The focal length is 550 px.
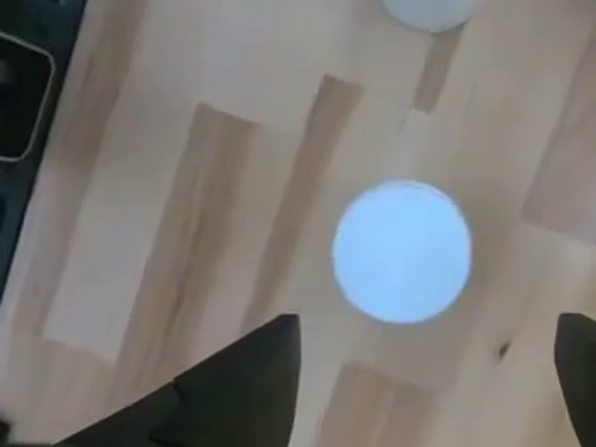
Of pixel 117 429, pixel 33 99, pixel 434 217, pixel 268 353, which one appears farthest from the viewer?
pixel 33 99

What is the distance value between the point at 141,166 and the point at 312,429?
12.3cm

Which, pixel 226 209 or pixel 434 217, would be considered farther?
pixel 226 209

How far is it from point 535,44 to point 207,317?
0.163 metres

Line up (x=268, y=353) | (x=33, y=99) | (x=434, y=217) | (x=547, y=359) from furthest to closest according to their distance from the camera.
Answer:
(x=33, y=99) > (x=547, y=359) > (x=434, y=217) > (x=268, y=353)

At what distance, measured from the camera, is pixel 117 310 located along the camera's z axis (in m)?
0.233

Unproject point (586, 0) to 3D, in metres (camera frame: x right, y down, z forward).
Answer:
(0.104, -0.081, 0.188)

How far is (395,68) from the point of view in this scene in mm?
204

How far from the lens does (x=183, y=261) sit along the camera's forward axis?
0.226 m

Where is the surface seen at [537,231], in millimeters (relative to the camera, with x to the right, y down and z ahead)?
(89, 3, 195)

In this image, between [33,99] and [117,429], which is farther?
[33,99]

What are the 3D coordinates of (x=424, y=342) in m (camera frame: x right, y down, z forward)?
(0.049, 0.046, 0.207)

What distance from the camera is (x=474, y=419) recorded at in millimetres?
204

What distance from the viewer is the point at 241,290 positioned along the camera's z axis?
0.221 m

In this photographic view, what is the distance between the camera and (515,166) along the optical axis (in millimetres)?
196

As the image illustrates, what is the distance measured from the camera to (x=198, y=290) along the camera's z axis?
0.739ft

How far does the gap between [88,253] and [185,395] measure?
6.93 inches

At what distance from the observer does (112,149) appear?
23.0cm

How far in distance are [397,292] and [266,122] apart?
3.98 inches

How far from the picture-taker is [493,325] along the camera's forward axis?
20.1 cm

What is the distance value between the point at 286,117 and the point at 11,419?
0.171m

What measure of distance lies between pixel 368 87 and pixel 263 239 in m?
0.071
